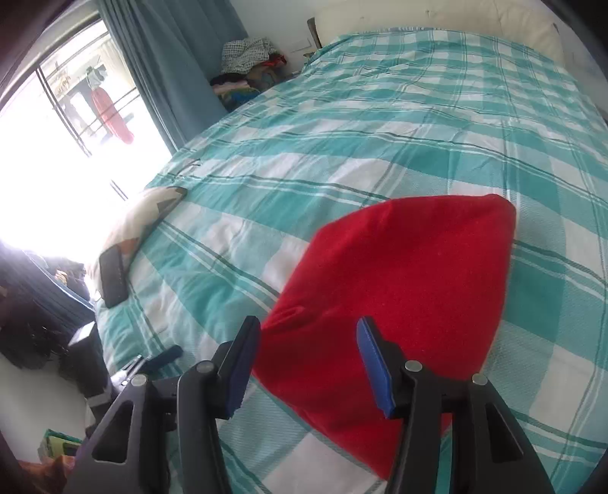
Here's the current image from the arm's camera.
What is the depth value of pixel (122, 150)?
around 1476 millimetres

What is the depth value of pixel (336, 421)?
around 140 millimetres

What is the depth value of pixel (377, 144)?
around 357 millimetres

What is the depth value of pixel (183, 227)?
around 458 millimetres

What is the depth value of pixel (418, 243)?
around 207 millimetres

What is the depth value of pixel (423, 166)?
around 293 millimetres

